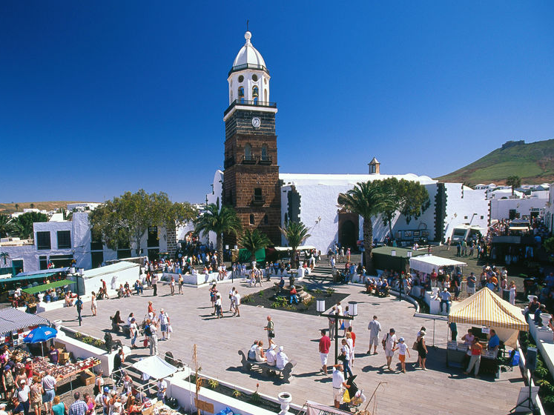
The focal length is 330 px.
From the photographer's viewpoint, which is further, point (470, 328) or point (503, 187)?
point (503, 187)

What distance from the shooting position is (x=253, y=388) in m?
9.80

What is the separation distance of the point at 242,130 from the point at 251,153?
2.30 m

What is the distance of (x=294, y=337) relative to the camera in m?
13.5

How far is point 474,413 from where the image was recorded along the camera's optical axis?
8058mm

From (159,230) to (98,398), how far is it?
91.0 ft

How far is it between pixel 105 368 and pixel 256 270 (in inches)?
469

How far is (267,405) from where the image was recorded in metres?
8.79

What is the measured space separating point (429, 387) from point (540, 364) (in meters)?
3.56

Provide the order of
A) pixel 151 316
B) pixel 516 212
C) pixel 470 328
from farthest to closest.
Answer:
pixel 516 212
pixel 151 316
pixel 470 328

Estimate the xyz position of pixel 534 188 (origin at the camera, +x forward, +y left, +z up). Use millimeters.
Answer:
(64108, -49620, 3669)

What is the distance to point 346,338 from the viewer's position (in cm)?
1041

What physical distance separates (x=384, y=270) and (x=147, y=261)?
1877cm

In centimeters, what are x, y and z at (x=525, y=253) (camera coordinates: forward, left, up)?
(2251, -1682, -308)

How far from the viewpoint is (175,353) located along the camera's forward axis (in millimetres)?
12548

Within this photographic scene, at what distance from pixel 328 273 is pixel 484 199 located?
79.9ft

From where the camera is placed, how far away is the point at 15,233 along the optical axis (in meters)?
51.3

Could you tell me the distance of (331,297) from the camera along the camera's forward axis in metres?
19.1

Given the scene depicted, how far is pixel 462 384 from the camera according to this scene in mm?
9414

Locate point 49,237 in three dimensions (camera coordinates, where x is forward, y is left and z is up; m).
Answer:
(34.28, 23.20, -3.05)

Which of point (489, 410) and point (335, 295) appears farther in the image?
point (335, 295)

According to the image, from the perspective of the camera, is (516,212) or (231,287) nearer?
(231,287)

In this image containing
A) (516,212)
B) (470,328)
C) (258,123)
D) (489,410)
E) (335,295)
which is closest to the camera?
(489,410)
